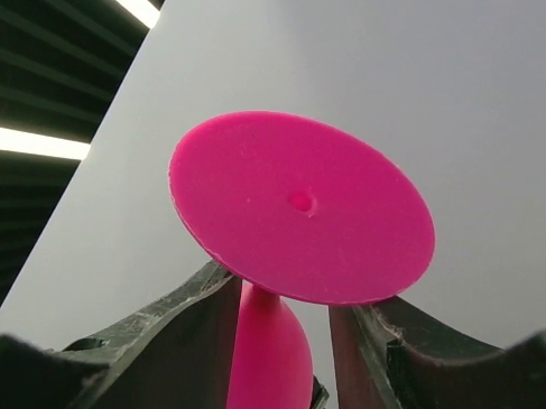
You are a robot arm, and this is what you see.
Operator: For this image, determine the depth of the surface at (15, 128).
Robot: approximately 201.2 cm
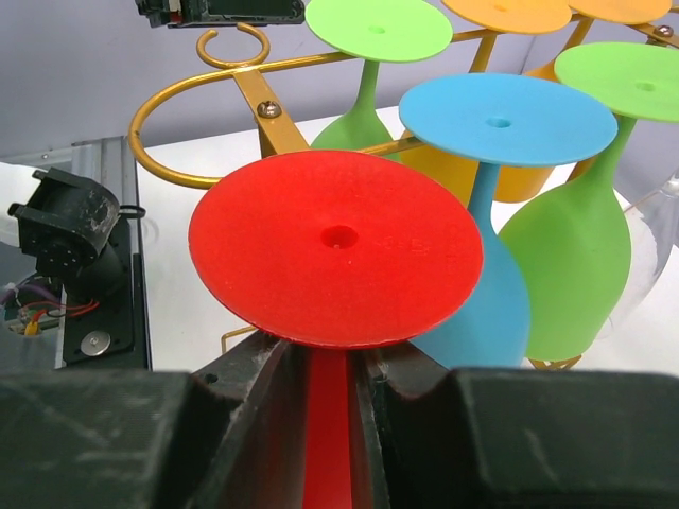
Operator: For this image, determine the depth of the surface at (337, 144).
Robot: approximately 25.8 cm
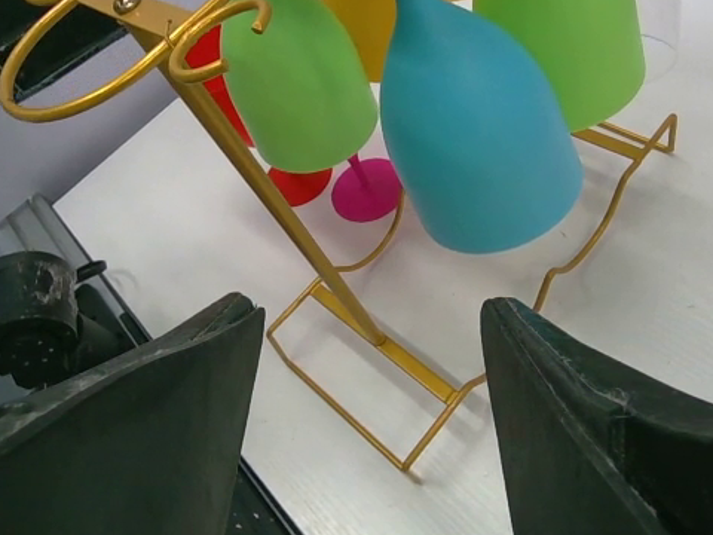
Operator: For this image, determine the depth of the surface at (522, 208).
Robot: approximately 25.6 cm
